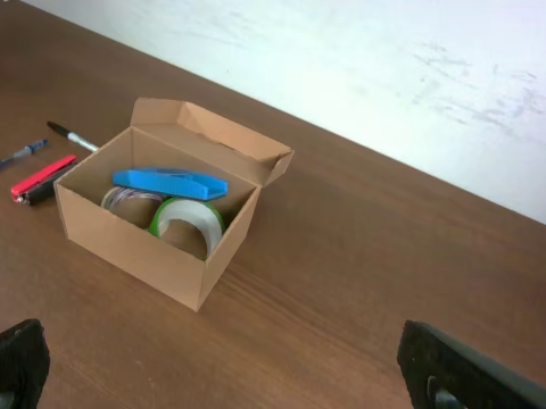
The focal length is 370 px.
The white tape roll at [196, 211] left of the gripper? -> Yes.
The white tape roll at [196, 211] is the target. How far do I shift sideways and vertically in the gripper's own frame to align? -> Left by 40 mm; down by 129 mm.
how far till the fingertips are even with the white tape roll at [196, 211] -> 341 mm.
